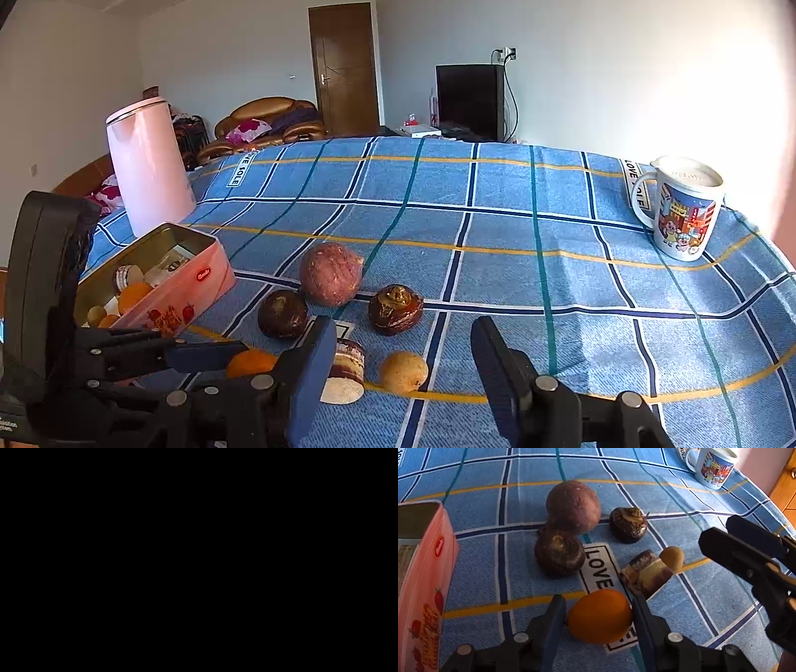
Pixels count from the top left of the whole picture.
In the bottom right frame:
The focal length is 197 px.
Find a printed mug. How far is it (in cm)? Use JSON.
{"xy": [715, 464], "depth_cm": 33.5}
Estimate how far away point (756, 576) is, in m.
0.078
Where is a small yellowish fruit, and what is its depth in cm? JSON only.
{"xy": [673, 557], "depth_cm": 16.2}
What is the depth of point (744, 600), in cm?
16.6
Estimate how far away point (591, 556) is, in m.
0.169
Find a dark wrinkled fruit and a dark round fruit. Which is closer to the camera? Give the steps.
Dark wrinkled fruit: pixel (628, 524), depth: about 18.1 cm
Dark round fruit: pixel (559, 553), depth: about 13.8 cm
Compare the depths: 13.8 < 18.1
Closer to the camera: dark round fruit
